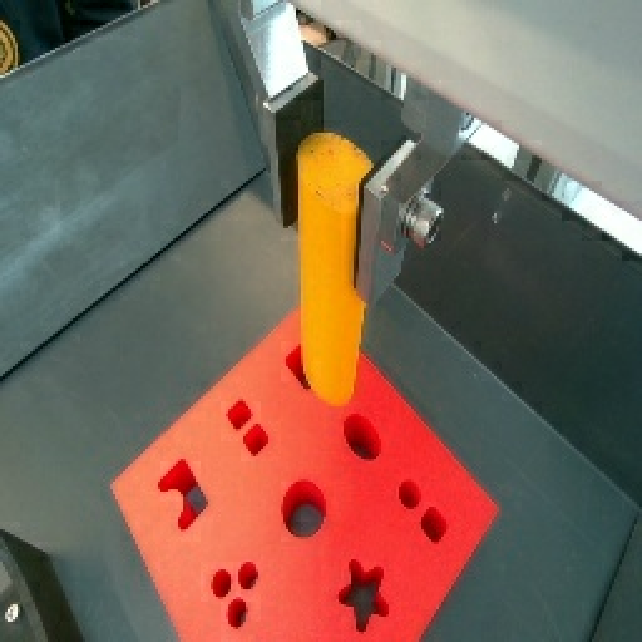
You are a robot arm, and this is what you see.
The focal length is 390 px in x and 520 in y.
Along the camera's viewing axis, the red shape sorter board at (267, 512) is 31.5 centimetres out.
